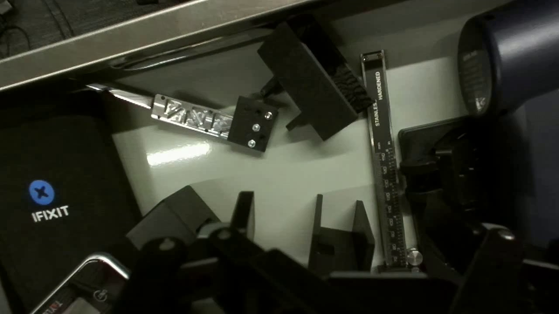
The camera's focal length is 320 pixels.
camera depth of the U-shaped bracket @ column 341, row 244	237 mm
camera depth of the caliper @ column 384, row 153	236 mm
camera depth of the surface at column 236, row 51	246 mm
